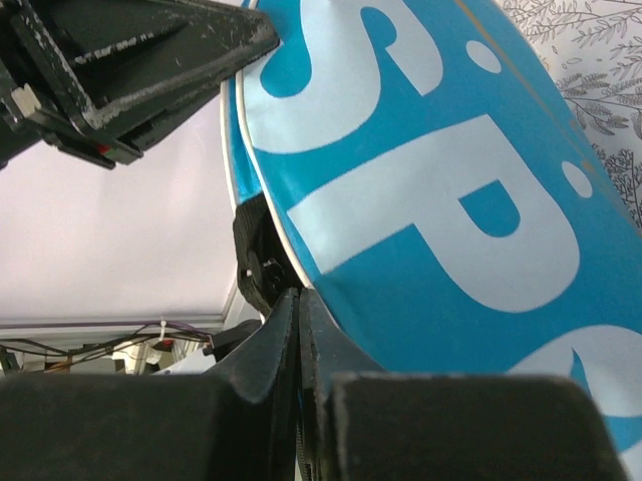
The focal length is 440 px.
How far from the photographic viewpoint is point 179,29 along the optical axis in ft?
0.570

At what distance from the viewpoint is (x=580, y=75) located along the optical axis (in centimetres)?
28.9

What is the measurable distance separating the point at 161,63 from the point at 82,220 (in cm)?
47.5

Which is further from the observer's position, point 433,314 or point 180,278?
point 180,278

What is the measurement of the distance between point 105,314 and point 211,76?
24.41 inches

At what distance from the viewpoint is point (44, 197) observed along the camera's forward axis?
0.527 metres

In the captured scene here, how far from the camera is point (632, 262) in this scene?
0.199 metres

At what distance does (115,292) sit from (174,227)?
0.479 ft

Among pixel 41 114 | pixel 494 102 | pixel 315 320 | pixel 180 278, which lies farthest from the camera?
pixel 180 278

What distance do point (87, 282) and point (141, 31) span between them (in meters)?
0.556

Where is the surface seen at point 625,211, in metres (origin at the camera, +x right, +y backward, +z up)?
(0.152, -0.221, 0.014)

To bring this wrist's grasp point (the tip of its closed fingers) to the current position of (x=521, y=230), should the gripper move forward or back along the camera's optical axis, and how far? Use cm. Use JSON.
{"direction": "forward", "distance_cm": 3.0}

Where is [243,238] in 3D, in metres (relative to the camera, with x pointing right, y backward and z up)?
(-0.032, -0.176, 0.001)

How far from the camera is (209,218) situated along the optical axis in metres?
0.653

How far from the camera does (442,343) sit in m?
0.152

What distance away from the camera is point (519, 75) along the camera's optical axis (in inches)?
9.00

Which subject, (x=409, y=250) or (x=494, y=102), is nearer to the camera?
(x=409, y=250)

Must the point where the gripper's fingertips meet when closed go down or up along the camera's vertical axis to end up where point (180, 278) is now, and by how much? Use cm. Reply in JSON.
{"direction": "down", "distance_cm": 4.2}

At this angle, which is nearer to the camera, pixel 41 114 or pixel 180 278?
pixel 41 114

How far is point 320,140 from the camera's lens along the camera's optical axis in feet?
0.558

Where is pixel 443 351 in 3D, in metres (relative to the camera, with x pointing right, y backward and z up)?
(0.042, -0.151, -0.038)

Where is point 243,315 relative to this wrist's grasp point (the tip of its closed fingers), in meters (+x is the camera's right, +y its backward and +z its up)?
(-0.122, -0.562, -0.104)

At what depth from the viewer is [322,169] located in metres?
0.166

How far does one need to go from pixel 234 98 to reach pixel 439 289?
0.371 ft

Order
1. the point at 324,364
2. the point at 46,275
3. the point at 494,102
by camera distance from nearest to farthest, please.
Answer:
the point at 324,364, the point at 494,102, the point at 46,275

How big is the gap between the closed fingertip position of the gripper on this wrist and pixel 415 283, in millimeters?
42

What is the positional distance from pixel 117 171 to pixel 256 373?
54.4cm
